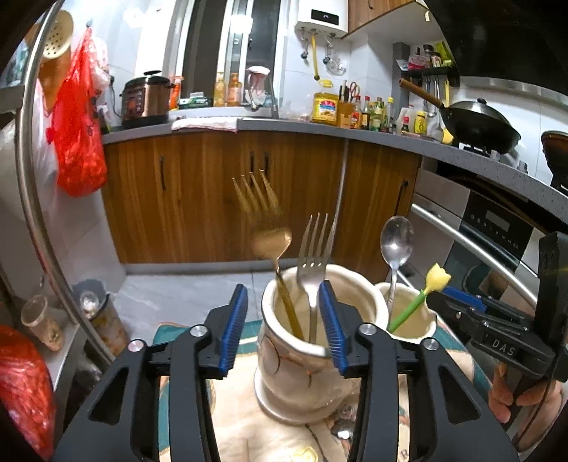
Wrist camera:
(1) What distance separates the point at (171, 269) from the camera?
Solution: Looks like 107.1 centimetres.
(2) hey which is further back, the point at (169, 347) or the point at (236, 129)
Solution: The point at (236, 129) is more distant.
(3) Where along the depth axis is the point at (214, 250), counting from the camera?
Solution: The point at (214, 250) sits about 106.8 centimetres away.
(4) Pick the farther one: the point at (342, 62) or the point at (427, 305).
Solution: My answer is the point at (342, 62).
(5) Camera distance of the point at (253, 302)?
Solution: About 101.1 centimetres from the camera.
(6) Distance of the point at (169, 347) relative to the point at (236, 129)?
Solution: Best guess: 87.0 centimetres.
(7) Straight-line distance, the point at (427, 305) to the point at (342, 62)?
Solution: I'd say 164.8 centimetres.
